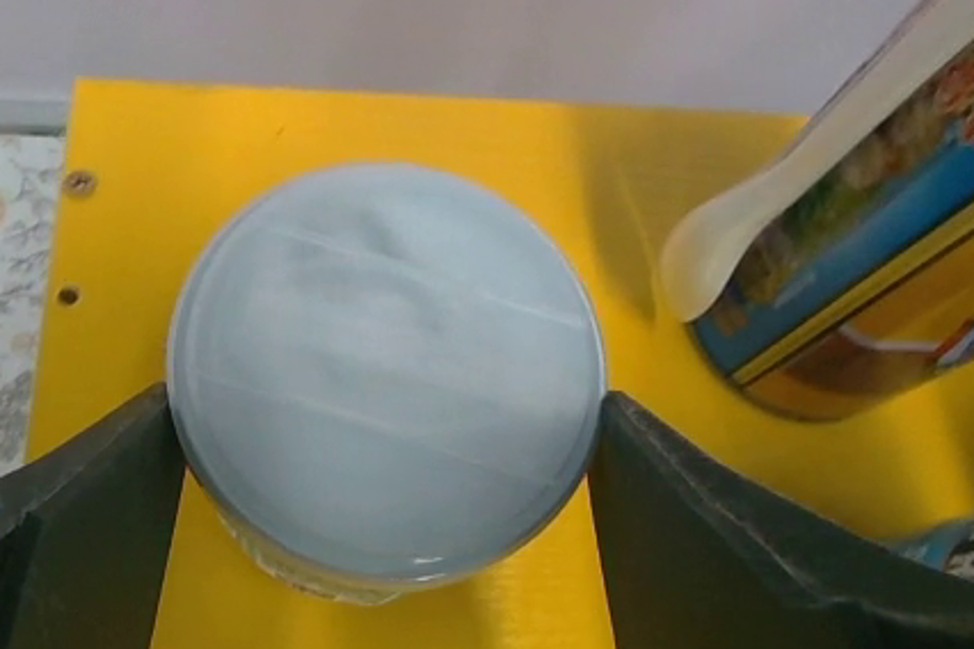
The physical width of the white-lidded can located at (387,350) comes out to 7 centimetres.
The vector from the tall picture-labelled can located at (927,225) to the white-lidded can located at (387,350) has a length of 10 centimetres.
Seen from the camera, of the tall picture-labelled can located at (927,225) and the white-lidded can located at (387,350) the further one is the tall picture-labelled can.
